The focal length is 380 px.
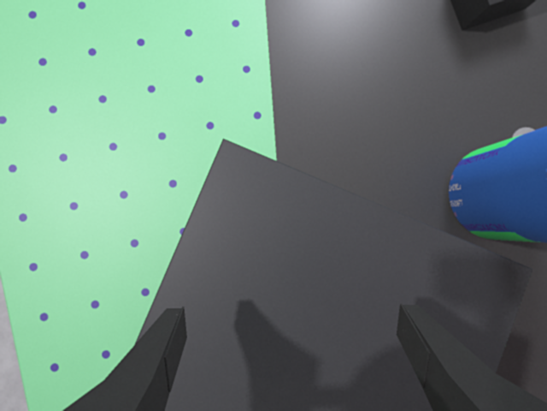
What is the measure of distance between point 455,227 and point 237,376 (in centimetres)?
20.5

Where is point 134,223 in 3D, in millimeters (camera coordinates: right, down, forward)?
(-107, 13, 291)

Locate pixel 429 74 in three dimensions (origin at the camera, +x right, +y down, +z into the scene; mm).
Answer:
(128, -108, 311)

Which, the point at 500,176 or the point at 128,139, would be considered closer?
the point at 500,176

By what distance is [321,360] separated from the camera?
22.6 centimetres

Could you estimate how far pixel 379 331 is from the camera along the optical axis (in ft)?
0.753

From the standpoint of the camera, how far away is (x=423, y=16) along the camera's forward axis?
1.027 ft

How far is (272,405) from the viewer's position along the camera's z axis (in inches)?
8.80

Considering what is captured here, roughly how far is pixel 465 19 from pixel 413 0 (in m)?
0.044

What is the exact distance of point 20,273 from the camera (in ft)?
0.934

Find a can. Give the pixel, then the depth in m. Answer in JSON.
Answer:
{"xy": [503, 189], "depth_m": 0.236}

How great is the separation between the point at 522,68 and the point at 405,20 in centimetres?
10.6

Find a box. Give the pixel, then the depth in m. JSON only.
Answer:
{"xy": [318, 294], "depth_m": 0.228}

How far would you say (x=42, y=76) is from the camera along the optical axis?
0.293 m

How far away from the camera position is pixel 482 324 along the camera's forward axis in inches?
9.18

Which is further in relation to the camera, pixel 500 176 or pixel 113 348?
pixel 113 348

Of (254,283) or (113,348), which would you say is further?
(113,348)

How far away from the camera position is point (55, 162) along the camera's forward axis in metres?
0.290

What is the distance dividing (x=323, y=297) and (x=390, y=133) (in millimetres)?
152
